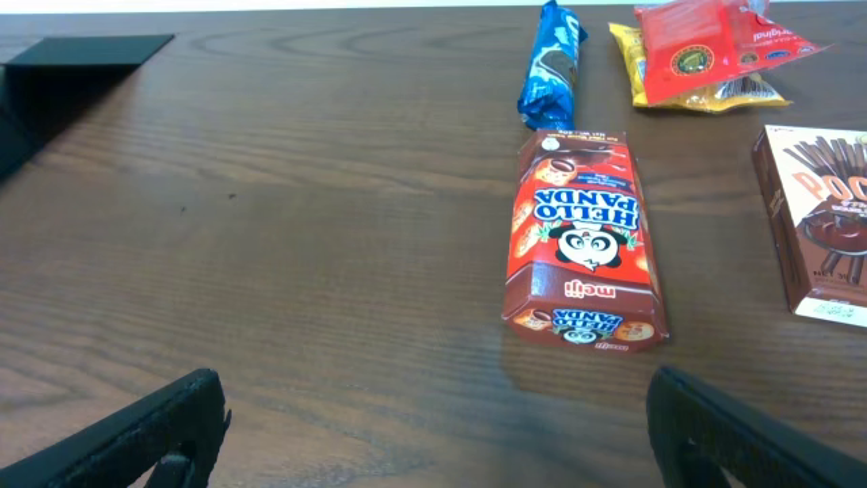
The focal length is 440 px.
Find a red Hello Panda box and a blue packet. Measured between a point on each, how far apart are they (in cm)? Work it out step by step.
Red Hello Panda box: pixel (583, 244), depth ≈ 22.8 cm
Blue packet: pixel (550, 82), depth ≈ 34.0 cm
Offset across the image ≈ 12.6 cm
Depth offset = 34.0 - 22.8 = 11.2 cm
Total distance = √(offset across the image² + depth offset²) = √(12.6² + 11.2²) = 16.9 cm
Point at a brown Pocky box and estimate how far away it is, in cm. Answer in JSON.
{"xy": [820, 216], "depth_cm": 24.4}
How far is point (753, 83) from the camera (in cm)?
35.2
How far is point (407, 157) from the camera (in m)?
0.357
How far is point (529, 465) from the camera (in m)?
0.200
